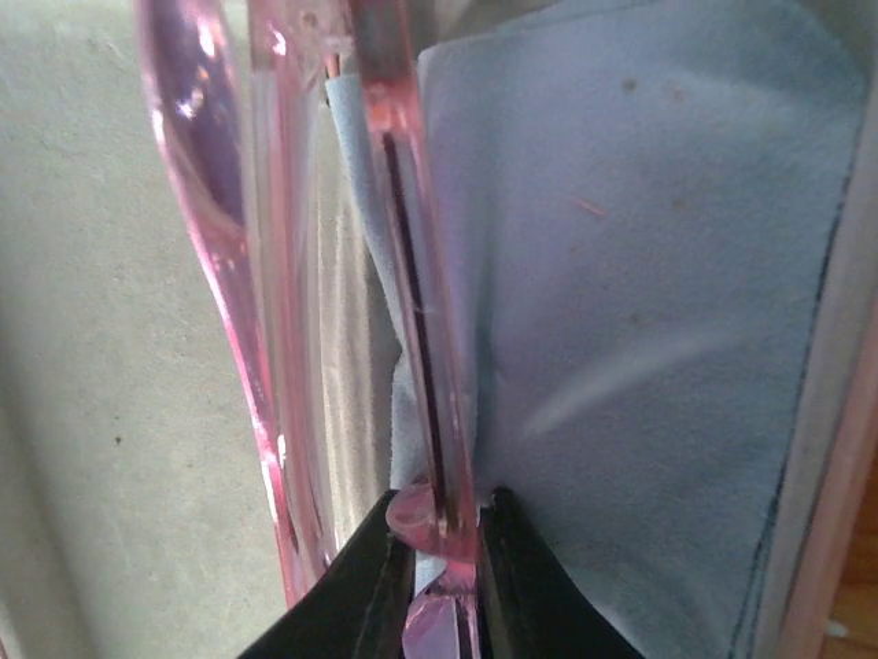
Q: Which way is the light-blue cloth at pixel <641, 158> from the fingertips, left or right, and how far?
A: 2.1 cm to the right
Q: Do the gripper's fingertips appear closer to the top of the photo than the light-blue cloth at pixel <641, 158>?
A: no
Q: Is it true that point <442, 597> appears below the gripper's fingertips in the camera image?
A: yes
